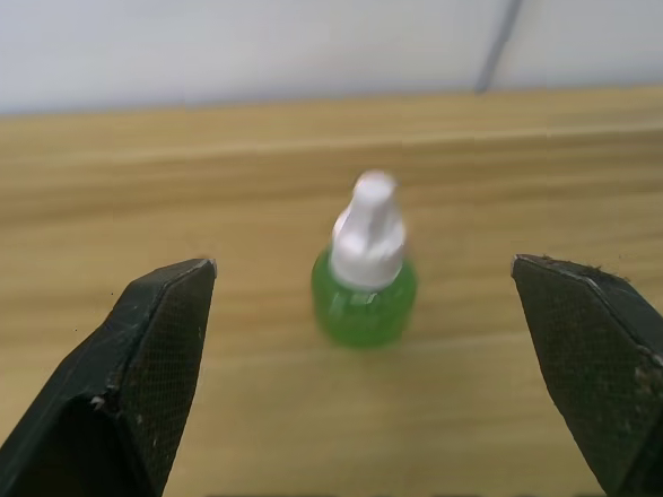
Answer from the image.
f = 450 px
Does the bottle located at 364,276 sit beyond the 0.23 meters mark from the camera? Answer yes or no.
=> no
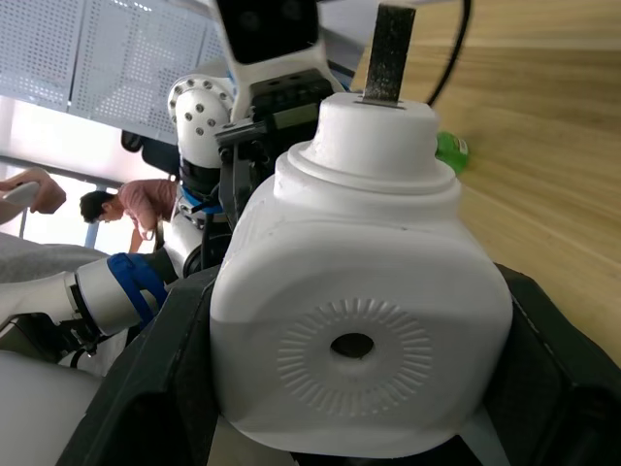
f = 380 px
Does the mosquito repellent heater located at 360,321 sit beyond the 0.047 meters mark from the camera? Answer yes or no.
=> yes
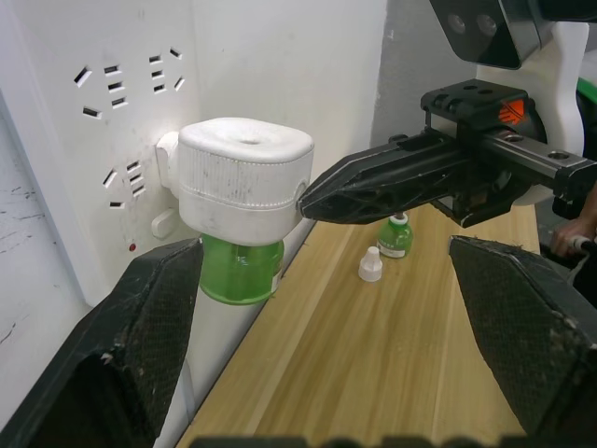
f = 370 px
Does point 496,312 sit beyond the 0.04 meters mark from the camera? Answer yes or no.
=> yes
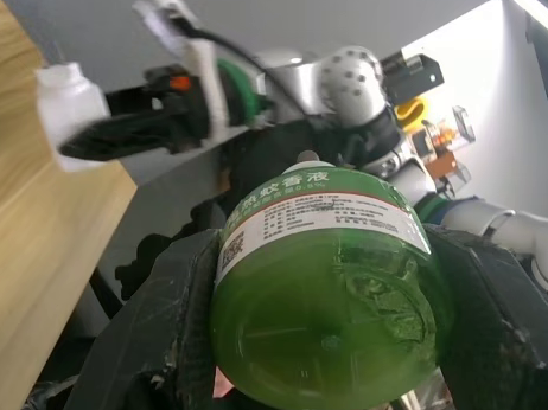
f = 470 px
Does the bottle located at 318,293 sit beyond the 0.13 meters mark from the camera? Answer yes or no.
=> no
